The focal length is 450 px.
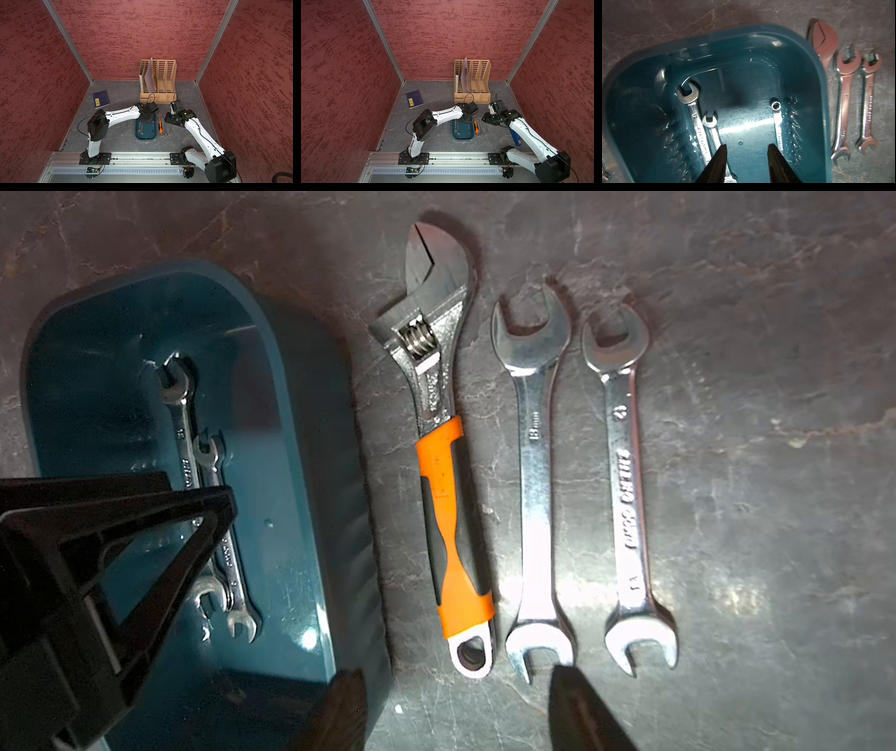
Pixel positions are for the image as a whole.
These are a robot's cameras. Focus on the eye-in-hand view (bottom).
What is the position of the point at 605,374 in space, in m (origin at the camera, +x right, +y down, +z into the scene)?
(0.065, -0.038, 0.183)

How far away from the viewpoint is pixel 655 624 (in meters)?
0.200

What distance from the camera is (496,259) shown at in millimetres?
197

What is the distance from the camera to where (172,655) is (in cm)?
28.8

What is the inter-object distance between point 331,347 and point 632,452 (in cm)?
14.6

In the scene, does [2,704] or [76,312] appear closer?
[2,704]

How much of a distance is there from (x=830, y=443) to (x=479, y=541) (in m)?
0.145

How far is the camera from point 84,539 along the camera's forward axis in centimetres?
14.2

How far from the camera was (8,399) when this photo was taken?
342 mm

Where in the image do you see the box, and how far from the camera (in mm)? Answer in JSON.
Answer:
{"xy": [304, 438], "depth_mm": 178}

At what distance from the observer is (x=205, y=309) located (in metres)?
0.228

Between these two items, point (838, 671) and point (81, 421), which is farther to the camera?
point (81, 421)

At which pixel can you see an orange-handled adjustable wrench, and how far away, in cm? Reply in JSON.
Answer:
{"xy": [443, 479], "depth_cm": 21.0}

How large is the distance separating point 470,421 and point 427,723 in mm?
160

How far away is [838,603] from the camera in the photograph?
0.580 ft

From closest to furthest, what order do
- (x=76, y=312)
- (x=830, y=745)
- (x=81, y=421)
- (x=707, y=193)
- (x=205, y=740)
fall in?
(x=707, y=193) → (x=830, y=745) → (x=76, y=312) → (x=81, y=421) → (x=205, y=740)

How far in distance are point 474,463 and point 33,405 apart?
227mm

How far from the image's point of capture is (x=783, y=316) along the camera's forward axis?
0.538 feet

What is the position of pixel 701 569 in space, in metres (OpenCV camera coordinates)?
(0.108, 0.038, 0.192)
